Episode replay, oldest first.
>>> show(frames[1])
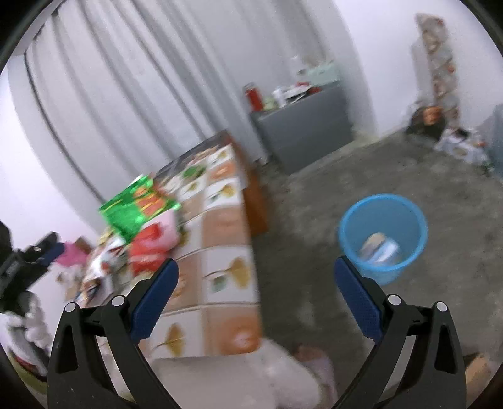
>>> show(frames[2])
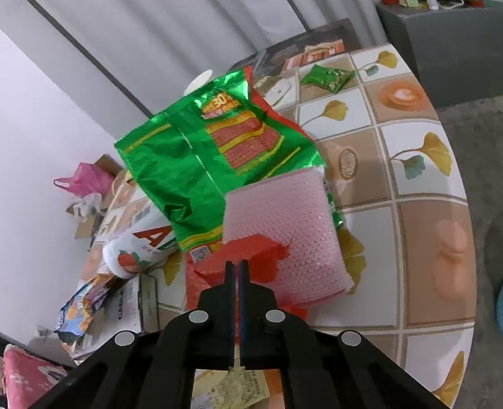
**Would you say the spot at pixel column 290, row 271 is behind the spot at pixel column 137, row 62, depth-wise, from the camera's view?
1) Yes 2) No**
2

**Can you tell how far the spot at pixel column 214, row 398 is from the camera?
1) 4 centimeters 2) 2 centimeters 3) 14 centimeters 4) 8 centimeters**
3

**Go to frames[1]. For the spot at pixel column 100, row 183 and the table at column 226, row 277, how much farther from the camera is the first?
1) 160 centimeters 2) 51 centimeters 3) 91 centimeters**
3

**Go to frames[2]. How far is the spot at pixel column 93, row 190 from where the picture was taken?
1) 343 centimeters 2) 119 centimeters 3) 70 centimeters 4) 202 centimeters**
2

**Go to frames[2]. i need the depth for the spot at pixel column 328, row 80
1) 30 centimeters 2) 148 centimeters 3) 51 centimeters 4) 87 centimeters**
1

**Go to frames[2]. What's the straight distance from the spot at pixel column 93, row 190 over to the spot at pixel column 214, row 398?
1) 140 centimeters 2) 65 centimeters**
1

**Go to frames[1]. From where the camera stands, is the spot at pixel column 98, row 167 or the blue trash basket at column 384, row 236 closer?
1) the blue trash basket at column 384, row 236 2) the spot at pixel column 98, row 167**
1

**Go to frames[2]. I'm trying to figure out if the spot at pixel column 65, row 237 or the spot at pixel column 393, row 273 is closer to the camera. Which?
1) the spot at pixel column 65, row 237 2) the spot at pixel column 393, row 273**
2

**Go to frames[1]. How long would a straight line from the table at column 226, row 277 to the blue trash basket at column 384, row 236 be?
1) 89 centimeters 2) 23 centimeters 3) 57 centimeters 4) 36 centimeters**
3

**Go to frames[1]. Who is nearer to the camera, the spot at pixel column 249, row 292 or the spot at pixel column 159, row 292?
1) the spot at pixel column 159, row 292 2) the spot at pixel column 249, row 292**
1

